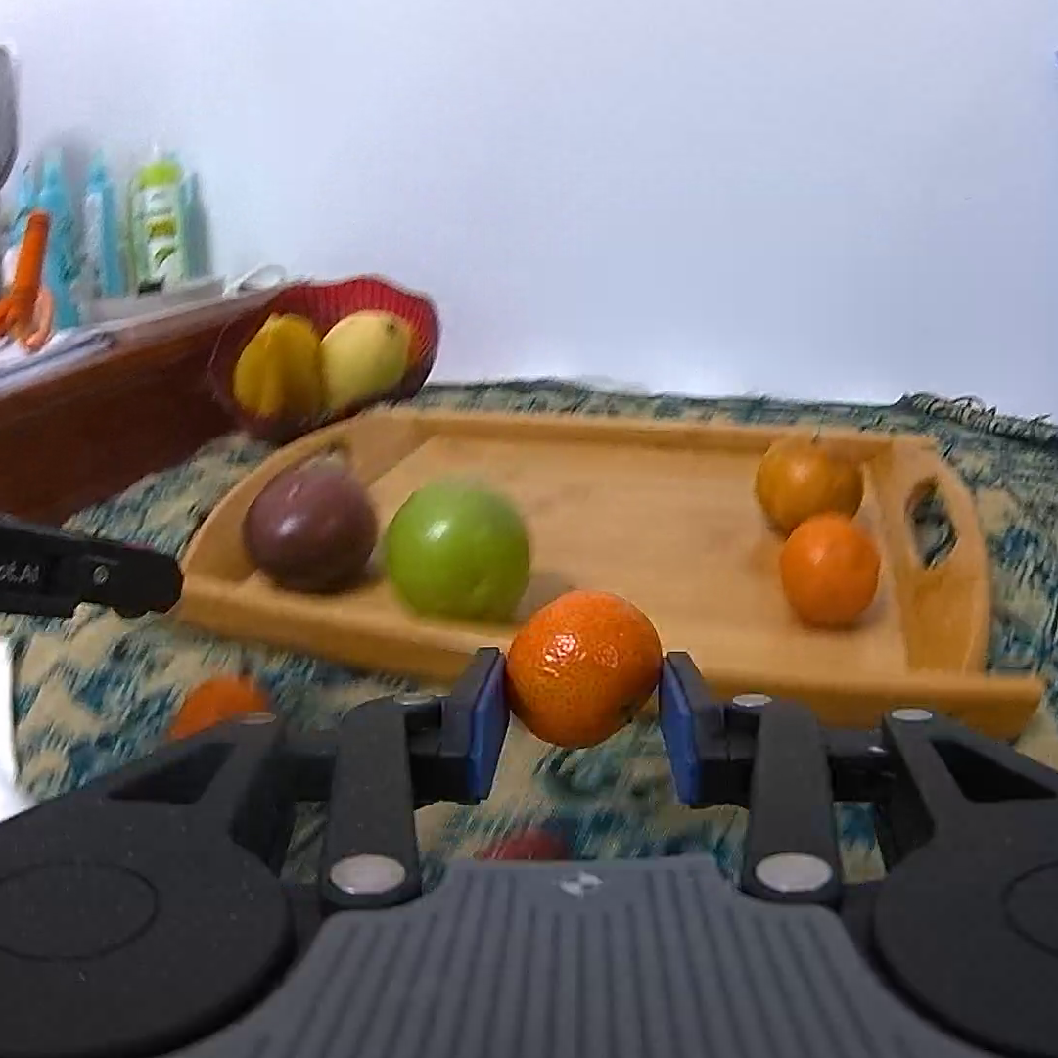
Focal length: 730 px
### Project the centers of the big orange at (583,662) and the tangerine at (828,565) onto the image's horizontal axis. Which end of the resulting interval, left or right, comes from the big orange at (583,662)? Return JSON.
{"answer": "left"}

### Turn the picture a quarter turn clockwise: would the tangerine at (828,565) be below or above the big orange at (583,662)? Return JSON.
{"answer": "below"}

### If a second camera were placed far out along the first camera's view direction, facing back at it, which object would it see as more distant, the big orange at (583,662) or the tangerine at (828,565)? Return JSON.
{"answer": "the big orange"}

